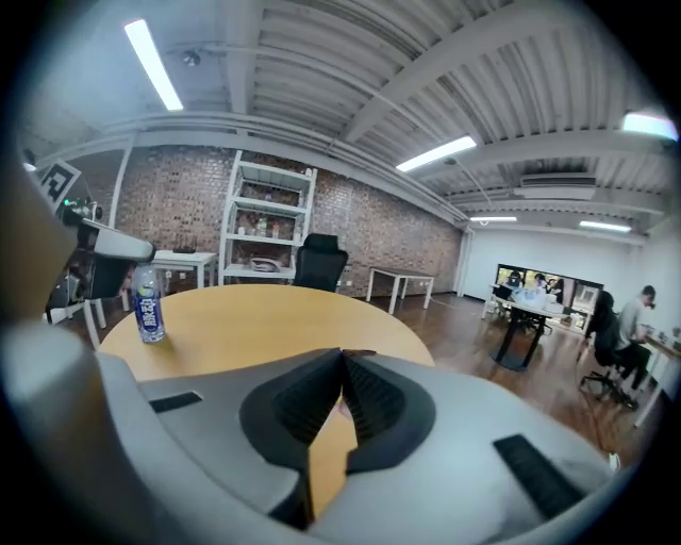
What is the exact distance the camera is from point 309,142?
1917 mm

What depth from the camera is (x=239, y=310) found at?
19.85 inches

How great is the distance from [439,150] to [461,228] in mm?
4024

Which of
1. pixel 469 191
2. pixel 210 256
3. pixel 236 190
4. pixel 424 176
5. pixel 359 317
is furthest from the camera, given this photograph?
pixel 469 191

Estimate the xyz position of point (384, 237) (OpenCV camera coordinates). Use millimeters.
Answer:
(939, -673, 3212)

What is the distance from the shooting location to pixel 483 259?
3997mm

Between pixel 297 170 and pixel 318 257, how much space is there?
175.4cm

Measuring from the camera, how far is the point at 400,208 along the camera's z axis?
3.286 m

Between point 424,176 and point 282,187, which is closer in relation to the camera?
point 282,187

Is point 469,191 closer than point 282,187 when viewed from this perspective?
No

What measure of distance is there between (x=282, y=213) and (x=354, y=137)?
149.0cm

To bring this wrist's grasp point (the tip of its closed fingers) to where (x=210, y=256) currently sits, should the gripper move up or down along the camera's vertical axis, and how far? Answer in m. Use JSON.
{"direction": "up", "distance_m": 0.219}

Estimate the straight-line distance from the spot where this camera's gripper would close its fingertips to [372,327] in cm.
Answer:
44.9

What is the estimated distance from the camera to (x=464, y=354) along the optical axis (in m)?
1.432

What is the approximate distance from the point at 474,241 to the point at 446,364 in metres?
4.821

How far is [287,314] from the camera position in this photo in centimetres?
53.7

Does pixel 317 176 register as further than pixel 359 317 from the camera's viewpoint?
Yes

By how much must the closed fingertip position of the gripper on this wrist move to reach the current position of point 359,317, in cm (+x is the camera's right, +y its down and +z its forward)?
(8.3, 12.1, 47.8)

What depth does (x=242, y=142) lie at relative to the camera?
1.813 meters

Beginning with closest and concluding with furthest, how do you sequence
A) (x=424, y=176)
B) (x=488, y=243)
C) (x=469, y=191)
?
(x=424, y=176)
(x=469, y=191)
(x=488, y=243)

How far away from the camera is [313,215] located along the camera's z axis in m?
2.496

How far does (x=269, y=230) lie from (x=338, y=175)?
1.501 m

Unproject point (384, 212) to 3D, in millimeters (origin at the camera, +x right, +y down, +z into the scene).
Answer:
(928, -1181, 3108)

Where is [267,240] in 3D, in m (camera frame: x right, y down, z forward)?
(-0.779, -0.338, 1.684)

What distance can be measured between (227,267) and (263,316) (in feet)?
5.488

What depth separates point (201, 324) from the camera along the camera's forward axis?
37.1 cm

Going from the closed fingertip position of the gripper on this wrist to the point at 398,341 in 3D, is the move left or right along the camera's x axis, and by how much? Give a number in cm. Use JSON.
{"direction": "right", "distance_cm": 18.3}
